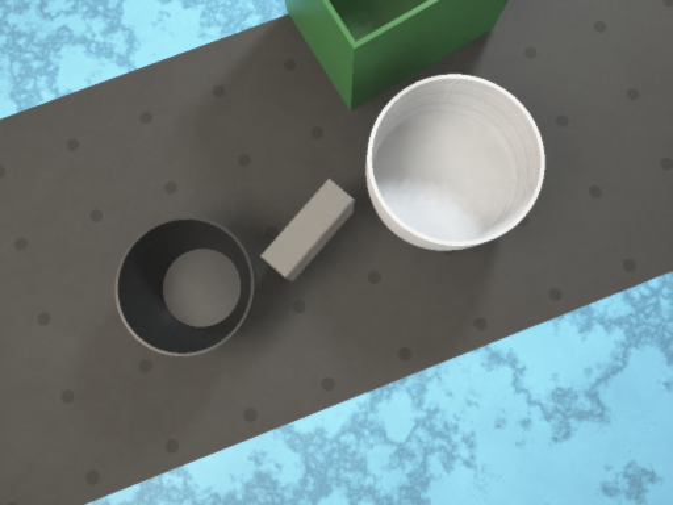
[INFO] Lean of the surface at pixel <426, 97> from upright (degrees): 3
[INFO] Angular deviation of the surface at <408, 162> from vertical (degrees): 90
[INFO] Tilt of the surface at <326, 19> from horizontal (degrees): 89
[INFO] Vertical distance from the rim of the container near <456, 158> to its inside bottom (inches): 1.7
